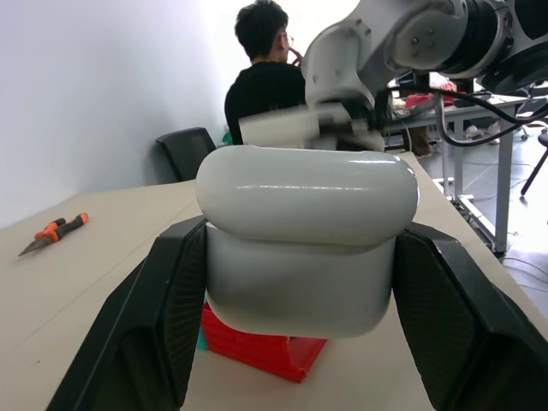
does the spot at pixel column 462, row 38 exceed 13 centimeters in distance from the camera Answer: Yes.
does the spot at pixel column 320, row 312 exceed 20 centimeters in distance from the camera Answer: No.
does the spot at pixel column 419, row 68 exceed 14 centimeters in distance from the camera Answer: Yes.
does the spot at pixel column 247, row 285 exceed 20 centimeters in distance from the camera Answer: No.
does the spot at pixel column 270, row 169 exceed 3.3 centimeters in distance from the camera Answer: Yes.
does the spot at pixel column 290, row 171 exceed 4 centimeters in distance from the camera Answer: Yes.
